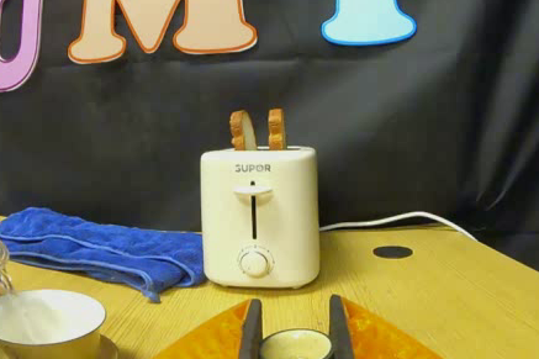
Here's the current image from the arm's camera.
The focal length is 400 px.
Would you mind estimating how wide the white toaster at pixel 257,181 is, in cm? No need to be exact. 13 centimetres
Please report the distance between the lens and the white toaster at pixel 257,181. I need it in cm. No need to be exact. 42 centimetres
